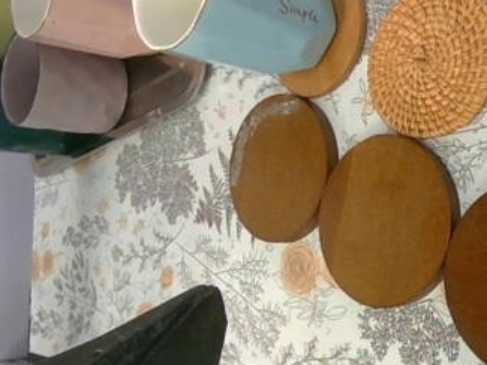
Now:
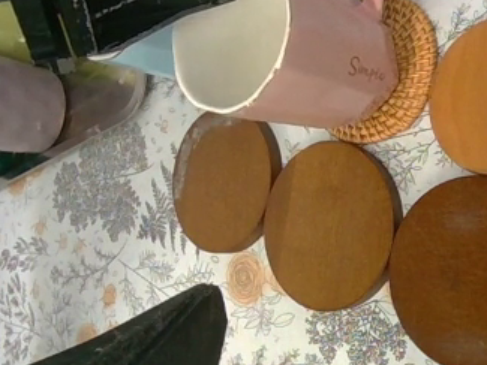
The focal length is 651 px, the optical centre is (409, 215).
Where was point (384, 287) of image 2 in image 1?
[439, 287]
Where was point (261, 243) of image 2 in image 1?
[316, 234]
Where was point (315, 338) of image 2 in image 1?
[367, 334]
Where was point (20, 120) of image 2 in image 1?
[84, 103]
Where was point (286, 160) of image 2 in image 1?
[343, 152]
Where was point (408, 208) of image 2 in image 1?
[466, 208]
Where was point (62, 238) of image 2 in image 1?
[123, 218]
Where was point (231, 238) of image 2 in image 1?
[286, 228]
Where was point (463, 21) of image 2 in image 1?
out of view
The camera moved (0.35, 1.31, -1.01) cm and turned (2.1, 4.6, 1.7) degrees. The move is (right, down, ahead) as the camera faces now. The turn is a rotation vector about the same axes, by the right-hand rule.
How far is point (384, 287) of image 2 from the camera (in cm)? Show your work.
Same point in image 1: (439, 287)
Lens distortion: small
Without the rotation = (439, 287) rotated by (-2.1, -4.6, -1.7) degrees = (389, 311)
Shift in y = 311 - 287 = 24 px
Pixels from centre = 311 - 215 = 96 px
Depth = (focal length * move down - pixels from centre * move ahead) / shift = (651 * 1.31 - 96 * (-1.01)) / 24 = (852.81 - (-96.96)) / 24 = 949.77 / 24 = 39.6 cm
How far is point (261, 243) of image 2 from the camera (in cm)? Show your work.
Same point in image 1: (316, 234)
Lens distortion: small
Without the rotation = (316, 234) rotated by (-2.1, -4.6, -1.7) degrees = (263, 262)
Shift in y = 262 - 243 = 19 px
Pixels from centre = 262 - 215 = 47 px
Depth = (focal length * move down - pixels from centre * move ahead) / shift = (651 * 1.31 - 47 * (-1.01)) / 19 = (852.81 - (-47.47)) / 19 = 900.28 / 19 = 47.4 cm
